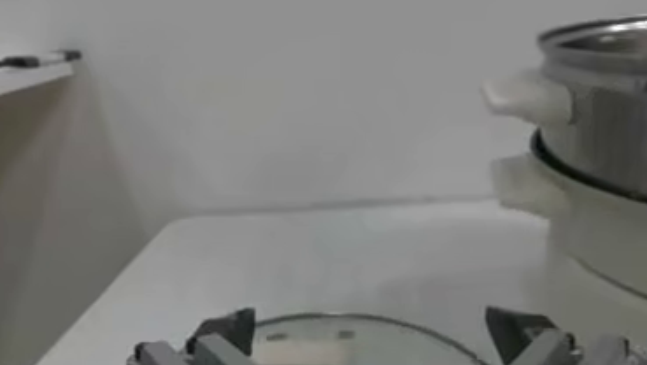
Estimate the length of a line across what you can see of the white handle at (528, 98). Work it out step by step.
Real size ≈ 4.9 cm
Endpoints: (484, 98), (570, 98)
Apparent size = 570 - 484 = 86 px
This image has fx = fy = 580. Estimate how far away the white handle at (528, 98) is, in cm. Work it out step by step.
Distance = focal length × real size / apparent size = 580 × 4.9 / 86 = 33.0 cm
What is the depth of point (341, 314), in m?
0.48
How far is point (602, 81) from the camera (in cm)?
29.9
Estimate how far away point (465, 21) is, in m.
0.65
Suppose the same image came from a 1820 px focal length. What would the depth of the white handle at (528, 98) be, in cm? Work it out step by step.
Distance = focal length × real size / apparent size = 1820 × 4.9 / 86 = 103.7 cm
